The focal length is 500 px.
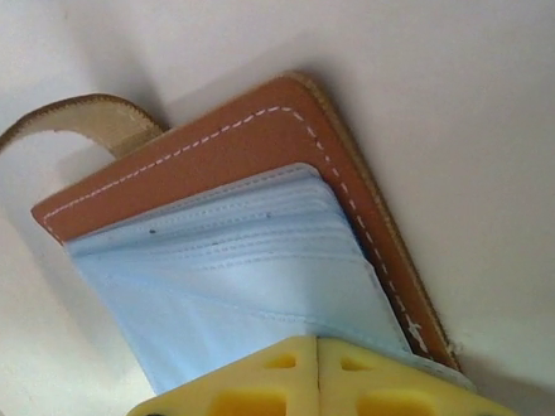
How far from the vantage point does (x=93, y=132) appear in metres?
0.110

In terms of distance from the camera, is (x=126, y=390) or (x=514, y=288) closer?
(x=514, y=288)

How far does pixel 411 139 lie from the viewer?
2.56 inches

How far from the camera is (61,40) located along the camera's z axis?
0.365 feet

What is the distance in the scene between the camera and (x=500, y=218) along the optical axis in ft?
0.203

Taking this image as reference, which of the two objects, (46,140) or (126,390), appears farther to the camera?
(126,390)

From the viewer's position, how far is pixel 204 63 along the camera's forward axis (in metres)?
0.084

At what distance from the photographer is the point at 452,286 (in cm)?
7.3

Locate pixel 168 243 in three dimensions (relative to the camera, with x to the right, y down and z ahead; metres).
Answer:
(-0.023, 0.008, 0.108)

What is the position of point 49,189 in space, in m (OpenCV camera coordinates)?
(-0.069, -0.006, 0.156)

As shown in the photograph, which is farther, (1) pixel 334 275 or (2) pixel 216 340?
(2) pixel 216 340

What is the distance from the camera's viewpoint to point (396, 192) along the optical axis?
71mm

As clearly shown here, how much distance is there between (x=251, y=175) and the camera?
83mm

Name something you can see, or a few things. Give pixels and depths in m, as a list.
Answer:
- pale tabletop (521, 72): 0.052 m

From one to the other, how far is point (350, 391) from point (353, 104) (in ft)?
0.134

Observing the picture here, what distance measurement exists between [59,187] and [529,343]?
0.131 meters

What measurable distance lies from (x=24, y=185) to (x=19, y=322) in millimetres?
135

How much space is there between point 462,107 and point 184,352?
99 mm
